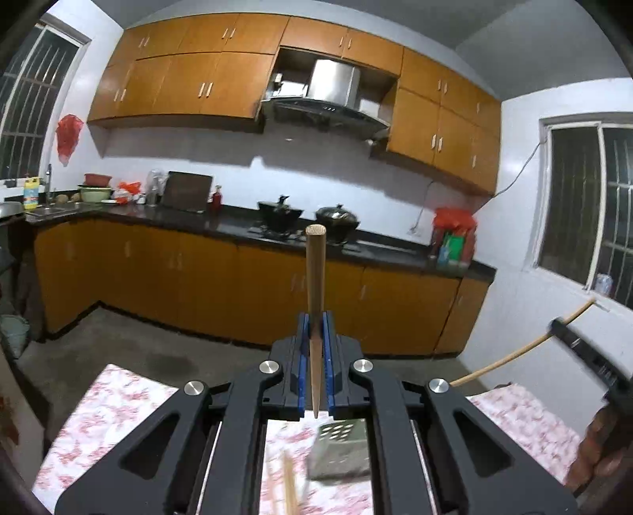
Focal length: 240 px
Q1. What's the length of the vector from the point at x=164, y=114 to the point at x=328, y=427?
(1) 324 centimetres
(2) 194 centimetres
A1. 2

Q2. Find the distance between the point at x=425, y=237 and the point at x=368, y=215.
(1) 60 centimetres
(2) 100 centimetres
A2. 1

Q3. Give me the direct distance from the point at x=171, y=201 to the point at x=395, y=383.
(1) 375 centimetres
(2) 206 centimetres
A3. 2

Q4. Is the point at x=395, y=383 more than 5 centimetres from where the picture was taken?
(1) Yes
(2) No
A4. 1

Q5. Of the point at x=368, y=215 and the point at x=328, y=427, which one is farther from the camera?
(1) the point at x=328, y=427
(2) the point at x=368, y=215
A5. 2

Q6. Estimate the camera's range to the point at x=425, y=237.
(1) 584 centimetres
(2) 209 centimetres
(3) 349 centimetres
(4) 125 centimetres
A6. 2

